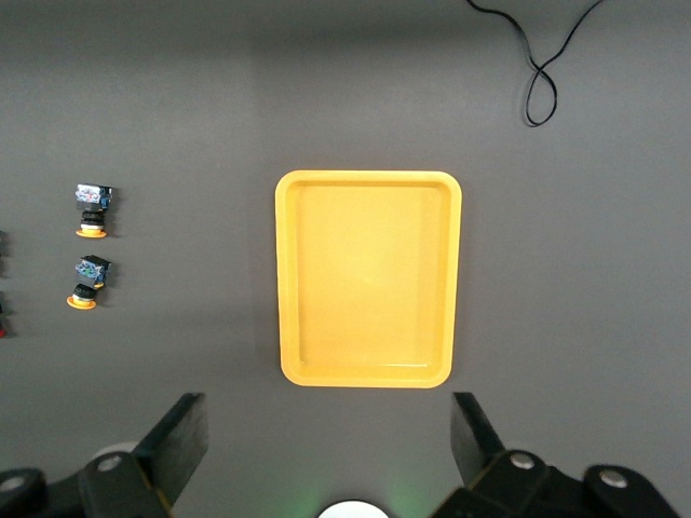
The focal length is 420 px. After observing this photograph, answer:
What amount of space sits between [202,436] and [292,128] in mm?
525

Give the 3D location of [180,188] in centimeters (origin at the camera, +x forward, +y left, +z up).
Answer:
(63.2, 25.4, 11.0)

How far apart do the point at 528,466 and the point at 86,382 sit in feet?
2.60

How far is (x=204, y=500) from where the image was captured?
2.444 ft

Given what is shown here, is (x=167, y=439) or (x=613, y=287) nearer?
(x=167, y=439)

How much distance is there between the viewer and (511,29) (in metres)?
0.57

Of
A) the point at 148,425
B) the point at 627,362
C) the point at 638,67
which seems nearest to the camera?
the point at 638,67

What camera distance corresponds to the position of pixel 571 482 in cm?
10.4

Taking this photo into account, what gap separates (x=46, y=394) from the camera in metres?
0.71

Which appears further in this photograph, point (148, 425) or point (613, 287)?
point (148, 425)

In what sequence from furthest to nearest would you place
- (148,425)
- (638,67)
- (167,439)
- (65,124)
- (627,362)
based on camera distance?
(148,425) > (627,362) > (65,124) > (638,67) > (167,439)

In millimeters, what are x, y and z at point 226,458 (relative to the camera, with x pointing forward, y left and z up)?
(725, 214, -345)

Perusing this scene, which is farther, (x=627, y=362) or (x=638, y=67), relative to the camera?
(x=627, y=362)

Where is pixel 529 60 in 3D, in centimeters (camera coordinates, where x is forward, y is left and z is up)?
(57.8, -25.3, 27.9)

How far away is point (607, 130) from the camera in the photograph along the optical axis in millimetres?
593

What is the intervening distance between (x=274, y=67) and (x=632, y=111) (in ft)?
1.68

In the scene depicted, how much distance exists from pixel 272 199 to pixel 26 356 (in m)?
0.50

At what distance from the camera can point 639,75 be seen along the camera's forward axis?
1.893 ft

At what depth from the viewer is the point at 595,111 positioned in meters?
0.59

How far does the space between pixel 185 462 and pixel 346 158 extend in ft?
1.74

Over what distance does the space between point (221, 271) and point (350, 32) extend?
39.8 centimetres

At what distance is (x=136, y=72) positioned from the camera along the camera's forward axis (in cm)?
59.9

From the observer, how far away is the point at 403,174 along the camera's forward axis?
0.59 meters
